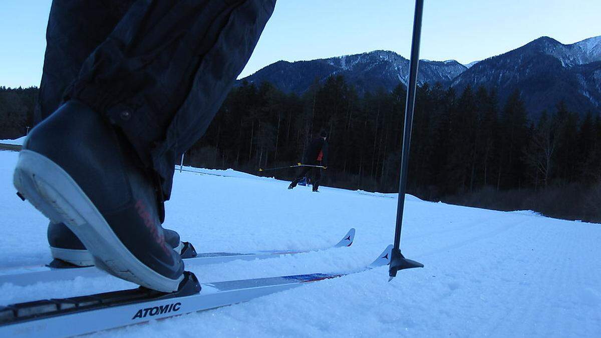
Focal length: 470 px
Operator: How far from the ski brand logo at pixel [157, 310] is the boot sole at pixel [81, 219] (mm)? Roughly is fine.
Robot: About 164 mm.
Operator: what depth is the ski brand logo at
I need it in mm. Roughly is fine.
Robot: About 666 mm.
Operator: From this vantage point, how far off is the spot at [118, 114] (mm)? Roughly is fine.
Robot: About 636 mm.
Operator: Give me the depth of the boot sole at pixel [81, 219]. I need it in mm. Roughly is fine.
Robot: About 621 mm.
Operator: Please tell me the depth of the black ski boot at pixel [98, 195] as seen from the camera. I need it in mm. Roughly is fine.
Robot: About 628 mm.
Operator: Checking: how far is the spot at [104, 71] from my camera right now (mm)? Roughly is fine.
Robot: About 635 mm.
